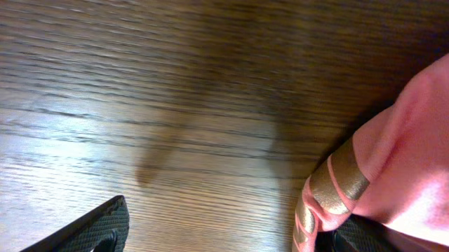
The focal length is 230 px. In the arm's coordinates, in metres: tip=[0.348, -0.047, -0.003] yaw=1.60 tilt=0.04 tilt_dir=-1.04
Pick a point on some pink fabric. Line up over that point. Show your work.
Pink fabric: at (401, 140)
Where the gripper would land: (223, 193)
Error right in the picture ≈ 0.056 m
Error up in the picture ≈ 0.038 m
Picture right, in the arm's axes = (cos(yaw), sin(yaw)) = (cos(1.60), sin(1.60)) = (-0.029, 1.000)
Picture up, in the arm's axes = (-sin(yaw), cos(yaw)) = (-1.000, -0.029)
Move = error right × picture right + error up × picture up = 0.056 × (-0.029, 1.000) + 0.038 × (-1.000, -0.029) = (-0.040, 0.055) m
Target = tip + move = (0.348, -0.047) + (-0.040, 0.055) = (0.308, 0.008) m
Distance to move = √((-0.040)² + 0.055²) = 0.068 m
Lined up to begin with (within 0.02 m)? 0.068 ≥ 0.02, so no
